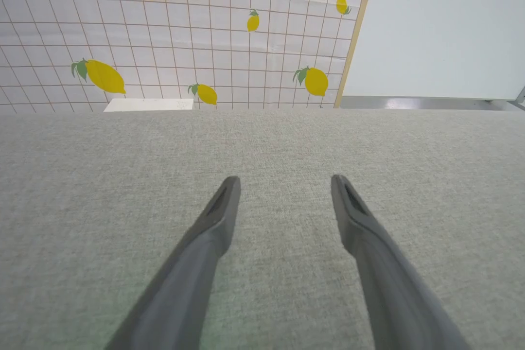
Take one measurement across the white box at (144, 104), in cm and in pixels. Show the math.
Real size: about 22.9 cm
Edge pixels: (107, 105), (193, 103)
Size in the image = sqrt((193 - 107)^2 + (105 - 103)^2) = 86 px
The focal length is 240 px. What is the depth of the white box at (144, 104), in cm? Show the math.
Depth = focal length * real size / size in the image = 240 * 22.9 / 86 = 63.9 cm
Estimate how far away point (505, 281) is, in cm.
11.4
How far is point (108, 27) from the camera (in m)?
0.560
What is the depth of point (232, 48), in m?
0.648
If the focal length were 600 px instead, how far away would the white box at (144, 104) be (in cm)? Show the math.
Depth = focal length * real size / size in the image = 600 * 22.9 / 86 = 159.8 cm
